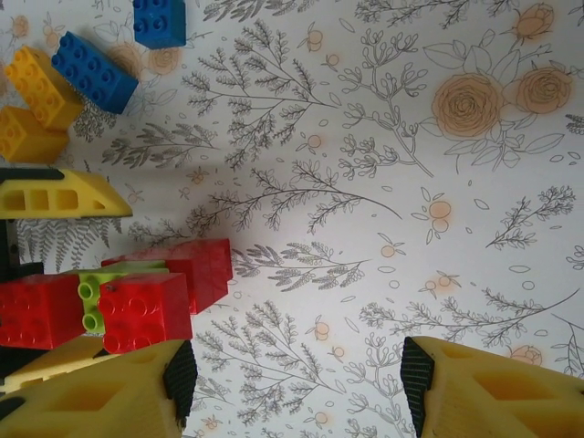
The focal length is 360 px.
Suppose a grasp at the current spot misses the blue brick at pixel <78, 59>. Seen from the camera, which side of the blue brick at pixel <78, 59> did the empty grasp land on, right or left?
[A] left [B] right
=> B
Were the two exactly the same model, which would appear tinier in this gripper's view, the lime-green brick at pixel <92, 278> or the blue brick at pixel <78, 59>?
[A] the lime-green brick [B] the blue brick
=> B
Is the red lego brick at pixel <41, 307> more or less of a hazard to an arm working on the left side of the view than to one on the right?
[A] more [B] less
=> A
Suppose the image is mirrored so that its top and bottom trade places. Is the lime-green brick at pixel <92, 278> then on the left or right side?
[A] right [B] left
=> B
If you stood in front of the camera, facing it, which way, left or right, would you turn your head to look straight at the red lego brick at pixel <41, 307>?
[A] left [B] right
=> B
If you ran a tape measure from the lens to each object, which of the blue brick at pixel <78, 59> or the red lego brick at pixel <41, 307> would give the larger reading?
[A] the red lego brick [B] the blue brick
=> B
